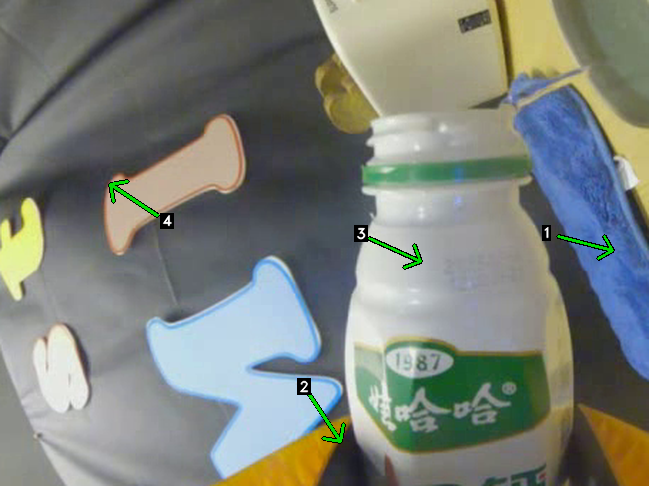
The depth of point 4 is 0.782 m.
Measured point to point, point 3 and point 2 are 0.067 m apart.
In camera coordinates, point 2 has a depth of 0.120 m.
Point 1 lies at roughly 0.310 m from the camera.
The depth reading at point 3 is 0.095 m.
